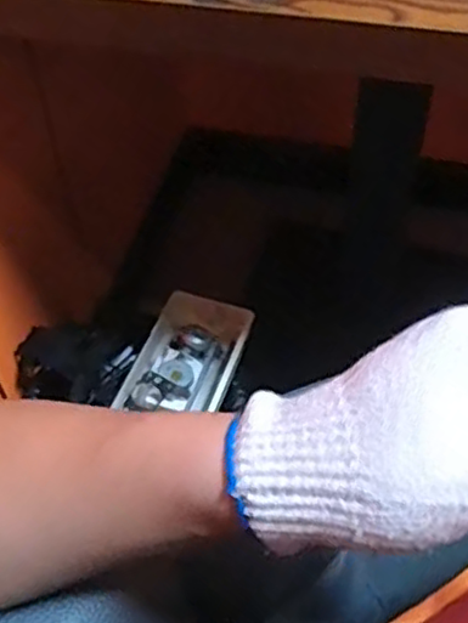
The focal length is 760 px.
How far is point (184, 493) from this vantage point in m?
0.286

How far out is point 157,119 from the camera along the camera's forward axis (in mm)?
1083

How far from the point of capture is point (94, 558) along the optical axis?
1.031ft

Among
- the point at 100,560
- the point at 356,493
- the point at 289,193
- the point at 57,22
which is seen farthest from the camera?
the point at 289,193

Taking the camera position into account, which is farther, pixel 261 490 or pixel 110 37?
pixel 110 37

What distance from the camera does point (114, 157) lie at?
1023 millimetres

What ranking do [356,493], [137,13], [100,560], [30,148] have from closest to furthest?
[356,493], [100,560], [30,148], [137,13]

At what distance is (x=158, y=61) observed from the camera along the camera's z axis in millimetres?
1004

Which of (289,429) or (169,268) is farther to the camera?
(169,268)

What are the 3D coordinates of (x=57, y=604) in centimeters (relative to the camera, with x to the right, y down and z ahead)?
(-8.2, 13.7, 36.2)

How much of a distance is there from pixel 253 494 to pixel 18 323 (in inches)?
26.05

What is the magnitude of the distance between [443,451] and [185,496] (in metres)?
0.096

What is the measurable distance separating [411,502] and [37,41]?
63.6 centimetres

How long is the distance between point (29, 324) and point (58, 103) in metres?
0.260

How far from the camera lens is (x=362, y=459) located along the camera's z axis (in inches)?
10.15

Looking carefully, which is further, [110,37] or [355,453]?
[110,37]

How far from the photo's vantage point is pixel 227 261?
152.4 cm

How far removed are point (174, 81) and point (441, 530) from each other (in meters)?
0.912

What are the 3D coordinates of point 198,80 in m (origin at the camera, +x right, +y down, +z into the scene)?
(-0.052, -0.341, 1.116)

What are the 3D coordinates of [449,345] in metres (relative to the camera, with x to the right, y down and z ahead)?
(0.075, 0.012, 0.266)

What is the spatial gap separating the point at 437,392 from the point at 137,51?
805 millimetres

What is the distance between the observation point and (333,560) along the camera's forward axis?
46.8 cm

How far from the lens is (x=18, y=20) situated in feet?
2.255
